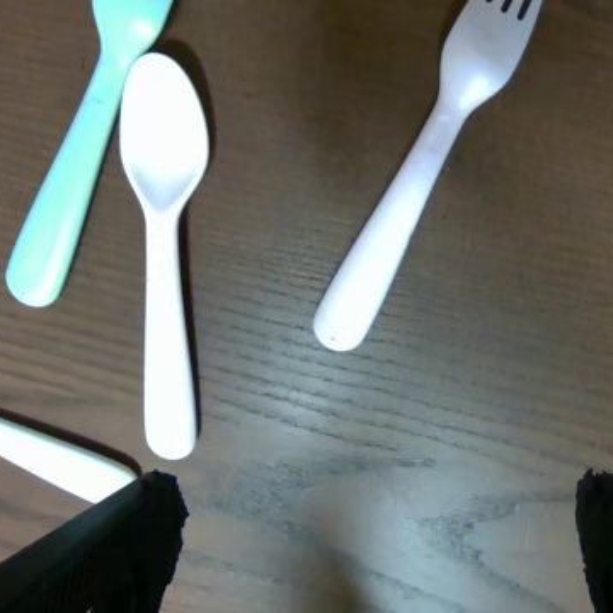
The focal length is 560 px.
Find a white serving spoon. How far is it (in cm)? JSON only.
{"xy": [162, 125], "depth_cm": 19.8}
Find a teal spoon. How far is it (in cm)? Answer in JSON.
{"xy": [60, 222], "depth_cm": 21.1}
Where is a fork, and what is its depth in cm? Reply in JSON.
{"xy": [492, 28], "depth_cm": 18.6}
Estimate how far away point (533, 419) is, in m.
0.234
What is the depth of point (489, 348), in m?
0.227
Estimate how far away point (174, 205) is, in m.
0.207
